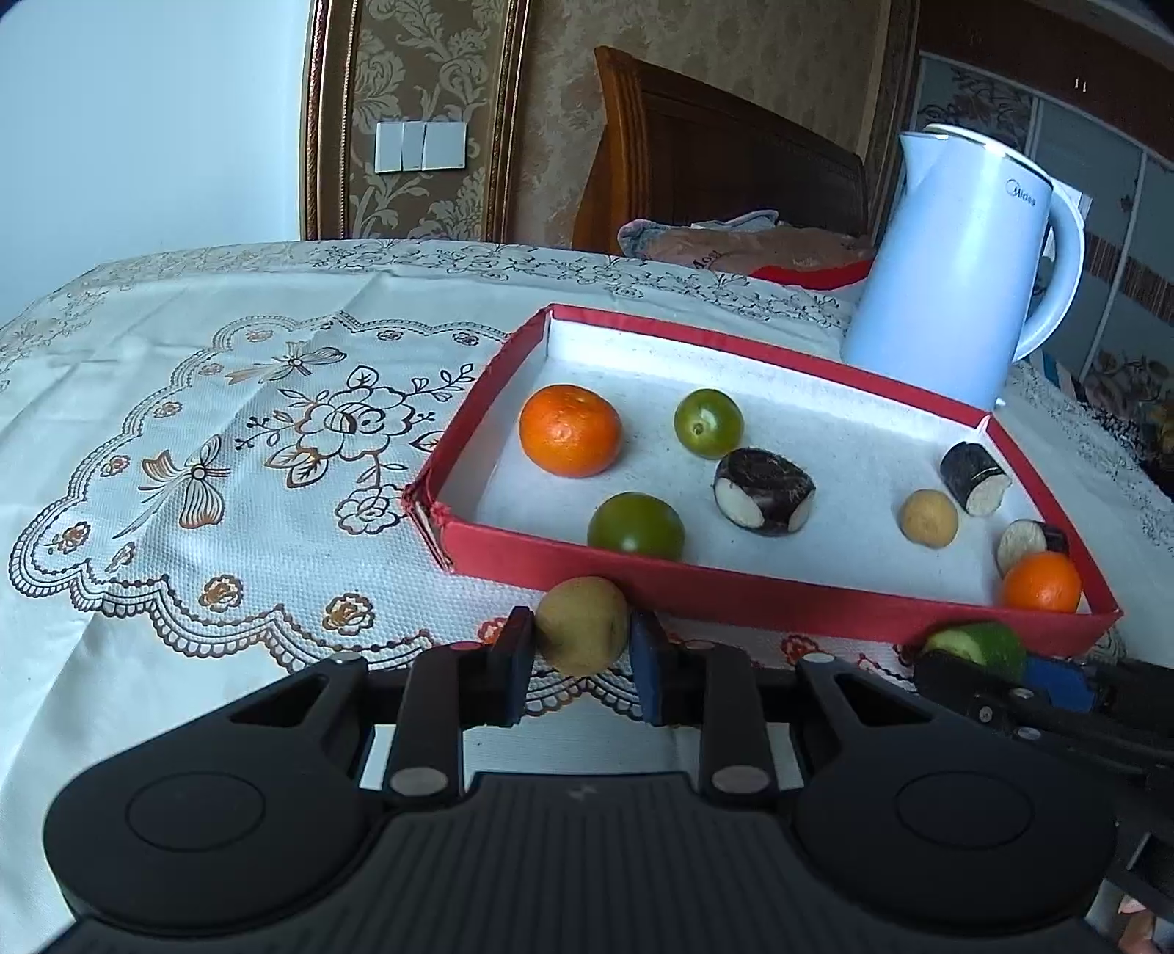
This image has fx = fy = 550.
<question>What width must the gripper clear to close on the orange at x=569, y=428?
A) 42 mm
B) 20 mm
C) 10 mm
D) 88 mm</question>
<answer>A</answer>
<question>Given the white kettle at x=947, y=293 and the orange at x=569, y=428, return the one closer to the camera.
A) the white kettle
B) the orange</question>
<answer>B</answer>
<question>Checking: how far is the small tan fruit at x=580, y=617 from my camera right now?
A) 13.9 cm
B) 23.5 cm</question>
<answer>A</answer>
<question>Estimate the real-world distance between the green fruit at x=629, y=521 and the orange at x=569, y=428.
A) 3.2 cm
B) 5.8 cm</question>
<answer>B</answer>
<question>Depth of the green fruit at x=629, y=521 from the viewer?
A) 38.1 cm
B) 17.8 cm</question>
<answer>B</answer>
